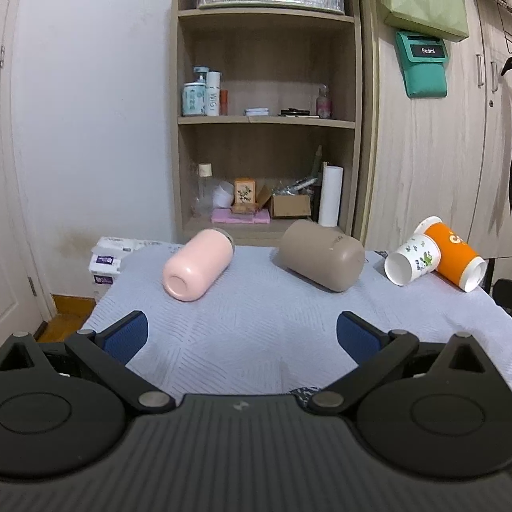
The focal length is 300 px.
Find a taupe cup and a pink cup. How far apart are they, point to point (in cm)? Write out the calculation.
Taupe cup: pixel (321, 253), depth ≈ 36.5 cm
Pink cup: pixel (196, 265), depth ≈ 34.9 cm
Difference in the image plane ≈ 15.5 cm
Depth difference = 36.5 − 34.9 = 1.6 cm
Distance = √(difference in the image plane² + depth difference²) = √(15.5² + 1.6²) = 15.6 cm
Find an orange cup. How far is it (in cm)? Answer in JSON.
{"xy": [453, 253], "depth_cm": 37.6}
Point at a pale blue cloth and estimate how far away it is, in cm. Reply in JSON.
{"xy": [255, 317], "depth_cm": 33.2}
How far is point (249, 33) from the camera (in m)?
0.752
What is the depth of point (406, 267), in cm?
37.3
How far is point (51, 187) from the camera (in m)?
1.106
